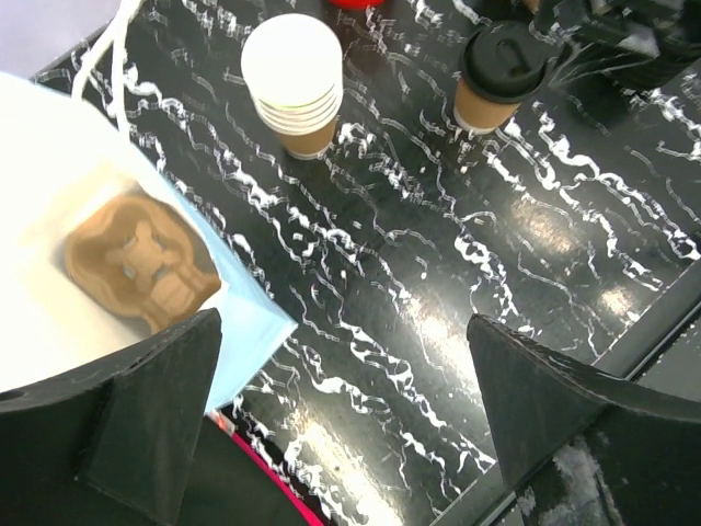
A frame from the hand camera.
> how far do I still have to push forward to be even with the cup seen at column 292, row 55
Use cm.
That'd be 30.3 cm.
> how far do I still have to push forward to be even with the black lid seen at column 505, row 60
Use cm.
That'd be 34.4 cm.
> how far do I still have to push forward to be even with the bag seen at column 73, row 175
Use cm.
That'd be 20.2 cm.
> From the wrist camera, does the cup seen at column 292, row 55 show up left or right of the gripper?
Left.
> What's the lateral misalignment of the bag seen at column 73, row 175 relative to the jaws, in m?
It's 0.231 m left.
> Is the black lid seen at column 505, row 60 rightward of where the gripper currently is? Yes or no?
Yes.
